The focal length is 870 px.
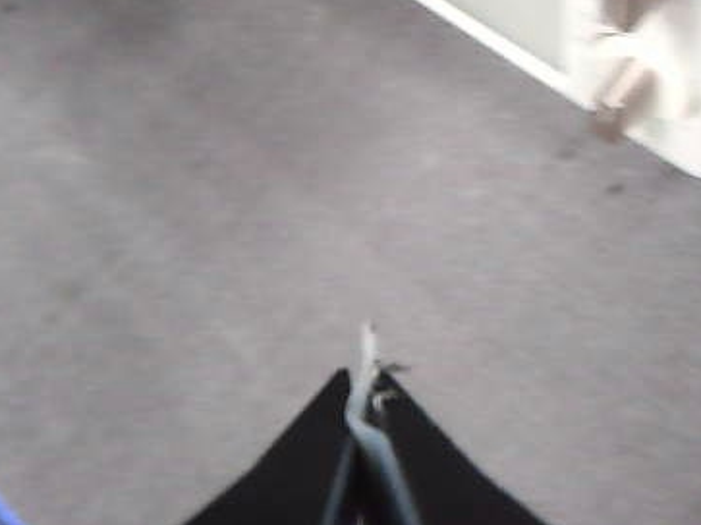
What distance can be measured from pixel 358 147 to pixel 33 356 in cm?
16.6

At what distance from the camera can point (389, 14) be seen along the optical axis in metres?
0.38

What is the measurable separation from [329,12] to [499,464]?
8.23 inches

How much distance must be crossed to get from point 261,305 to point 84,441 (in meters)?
0.09

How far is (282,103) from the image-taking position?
15.12 inches

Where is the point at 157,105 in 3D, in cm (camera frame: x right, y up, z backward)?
(-8.9, 7.2, -39.8)

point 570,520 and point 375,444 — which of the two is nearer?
point 375,444

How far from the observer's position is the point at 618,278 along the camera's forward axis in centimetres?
33.4

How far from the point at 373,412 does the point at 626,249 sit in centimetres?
24.7

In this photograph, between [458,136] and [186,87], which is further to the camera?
[186,87]

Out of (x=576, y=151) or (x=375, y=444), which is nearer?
(x=375, y=444)

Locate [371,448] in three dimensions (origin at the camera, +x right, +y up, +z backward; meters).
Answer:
(0.003, -0.023, -0.107)

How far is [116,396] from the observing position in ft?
1.21

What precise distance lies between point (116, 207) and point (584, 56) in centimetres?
21.5

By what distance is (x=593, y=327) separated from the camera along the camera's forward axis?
1.088 ft

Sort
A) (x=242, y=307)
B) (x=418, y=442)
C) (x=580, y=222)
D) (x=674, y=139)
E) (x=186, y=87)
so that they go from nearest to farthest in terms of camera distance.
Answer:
1. (x=418, y=442)
2. (x=674, y=139)
3. (x=580, y=222)
4. (x=242, y=307)
5. (x=186, y=87)

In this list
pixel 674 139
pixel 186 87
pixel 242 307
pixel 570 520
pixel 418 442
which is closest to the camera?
pixel 418 442

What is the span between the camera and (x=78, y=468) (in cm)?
36.3

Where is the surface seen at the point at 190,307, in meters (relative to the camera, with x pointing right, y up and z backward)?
(-0.068, -0.019, -0.370)

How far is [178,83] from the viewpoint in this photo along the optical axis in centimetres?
39.8

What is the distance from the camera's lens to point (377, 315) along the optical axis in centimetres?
35.1

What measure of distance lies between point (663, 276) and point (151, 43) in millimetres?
251

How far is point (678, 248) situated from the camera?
1.089 feet
